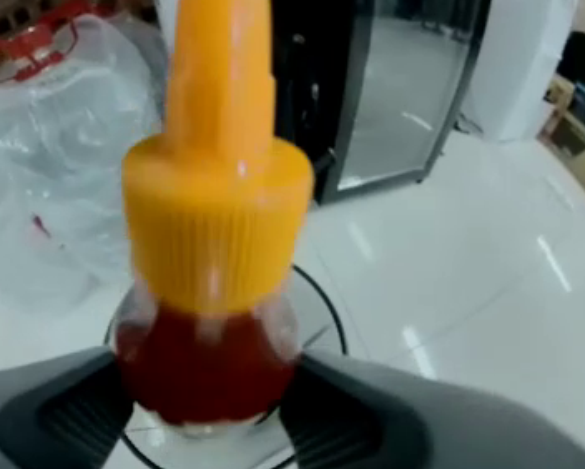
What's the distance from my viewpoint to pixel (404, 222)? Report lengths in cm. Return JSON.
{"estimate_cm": 67.8}

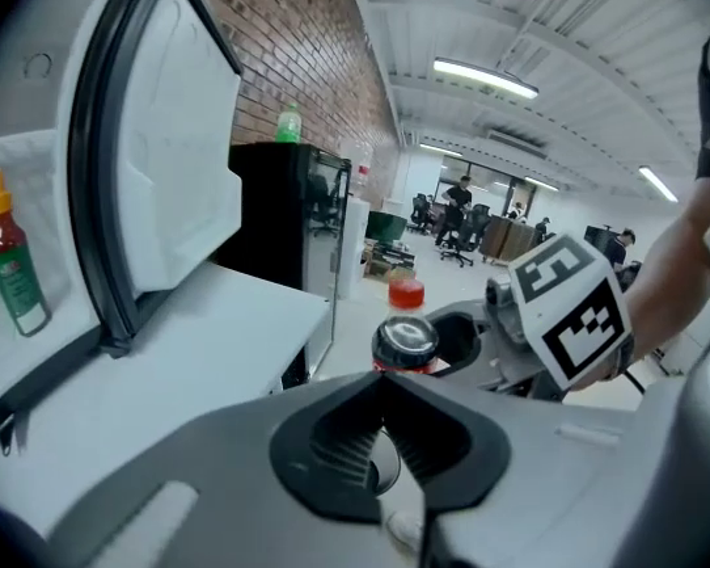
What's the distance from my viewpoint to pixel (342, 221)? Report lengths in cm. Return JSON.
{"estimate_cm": 87.0}

